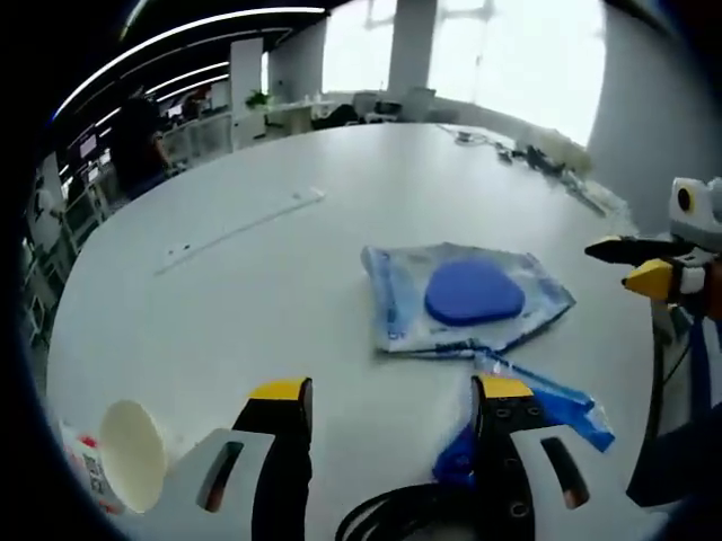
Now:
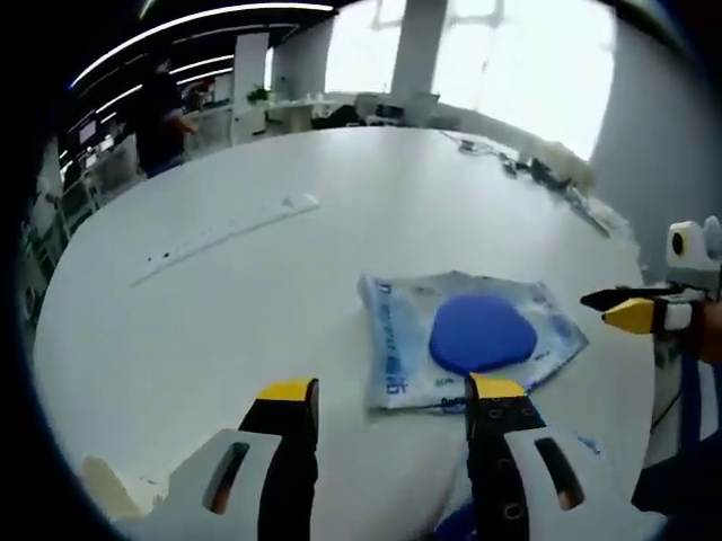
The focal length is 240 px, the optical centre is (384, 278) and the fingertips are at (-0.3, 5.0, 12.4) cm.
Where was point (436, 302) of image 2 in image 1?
[430, 268]
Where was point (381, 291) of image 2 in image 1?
[382, 259]
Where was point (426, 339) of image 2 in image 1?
[422, 297]
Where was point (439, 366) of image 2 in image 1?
[433, 319]
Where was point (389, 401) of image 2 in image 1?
[390, 346]
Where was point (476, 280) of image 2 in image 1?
[466, 249]
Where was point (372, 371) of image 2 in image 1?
[374, 323]
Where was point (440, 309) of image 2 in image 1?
[434, 273]
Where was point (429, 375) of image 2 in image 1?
[424, 325]
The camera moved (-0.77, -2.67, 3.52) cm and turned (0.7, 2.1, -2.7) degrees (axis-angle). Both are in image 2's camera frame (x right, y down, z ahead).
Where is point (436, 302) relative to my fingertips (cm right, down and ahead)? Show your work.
Match in image 1: (430, 268)
Lens distortion: small
Without the rotation = (430, 268) rotated by (-0.7, -2.1, 2.7) degrees = (421, 273)
Disparity in y = 273 - 302 = -29 px
Pixels from centre = 273 - 278 = -5 px
Depth = (focal length * move down - pixels from centre * move ahead) / disparity = (240 * (-2.67) - (-5) * 3.52) / (-29) = (-640.8 - (-17.6)) / (-29) = -623.2 / (-29) = 21.5 cm
Right of the camera ≈ 4.8 cm
Down from the camera ≈ 2.2 cm
Offset = (right, down, depth) - fingertips = (4.8, 2.2, 21.5) - (-0.3, 5.0, 12.4) = (5.1, -2.8, 9.1) cm
Would closing now pinch that exact spot? no
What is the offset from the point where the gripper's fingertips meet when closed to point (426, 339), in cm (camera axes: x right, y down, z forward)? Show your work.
Match in image 1: (422, 297)
Lens distortion: small
Without the rotation = (422, 297) rotated by (-0.7, -2.1, 2.7) degrees = (412, 301)
Disparity in y = 301 - 339 = -38 px
Pixels from centre = 301 - 278 = 23 px
Depth = (focal length * move down - pixels from centre * move ahead) / disparity = (240 * (-2.67) - 23 * 3.52) / (-38) = (-640.8 - 80.96) / (-38) = -721.76 / (-38) = 19.0 cm
Right of the camera ≈ 3.5 cm
Down from the camera ≈ 5.1 cm
Offset = (right, down, depth) - fingertips = (3.5, 5.1, 19.0) - (-0.3, 5.0, 12.4) = (3.8, 0.1, 6.6) cm
Would closing now pinch that exact spot? no
